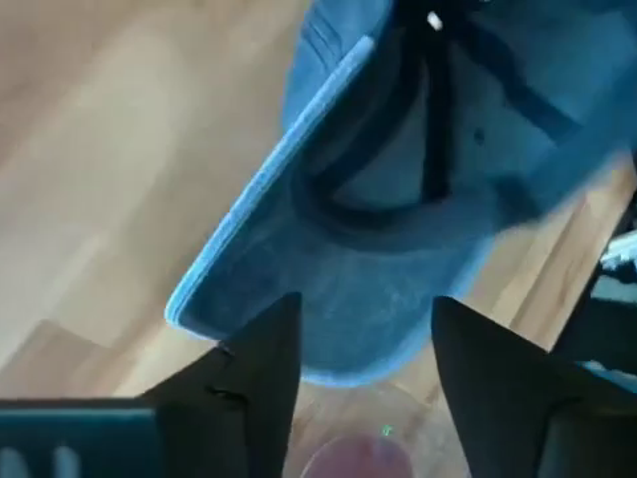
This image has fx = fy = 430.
Seen from the camera, of point (73, 348) and point (266, 150) the further one is point (266, 150).
Measured point to point, point (170, 134) and point (73, 348) are 0.098 meters apart.
Along the camera's viewing axis, point (147, 385) is 0.202 meters out.
The z-distance from the camera to point (182, 183) is 0.193 meters.
The camera sees point (345, 113) at a depth of 0.213 meters.
Measured in 3D, the distance from point (256, 82) to point (182, 183) is 0.058 meters.
